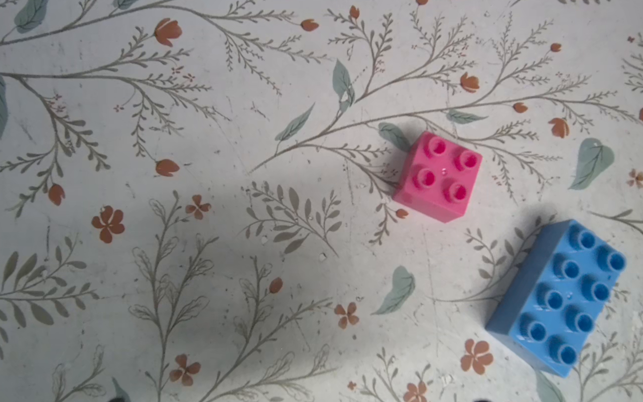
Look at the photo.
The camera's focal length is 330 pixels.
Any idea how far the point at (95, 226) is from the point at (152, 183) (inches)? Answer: approx 1.4 in
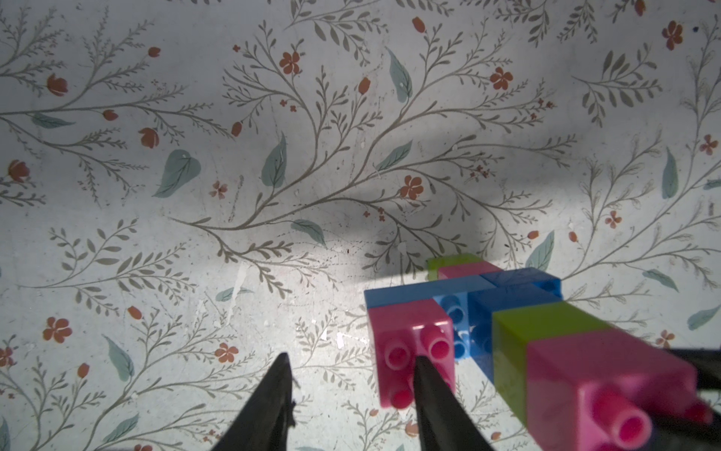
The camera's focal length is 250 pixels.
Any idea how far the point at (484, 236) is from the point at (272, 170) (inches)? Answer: approx 6.0 in
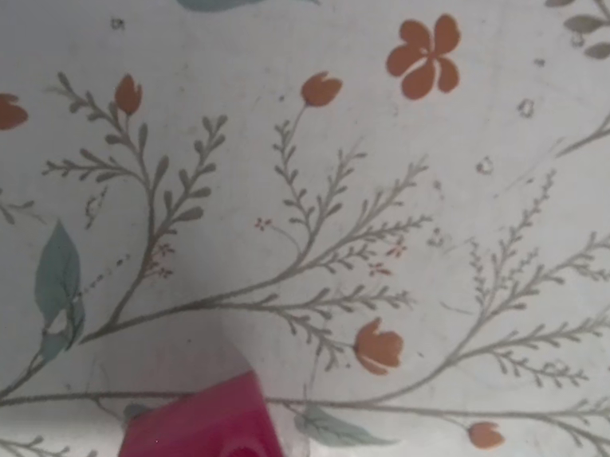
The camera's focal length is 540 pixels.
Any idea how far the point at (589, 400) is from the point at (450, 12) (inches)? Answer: approx 3.4 in
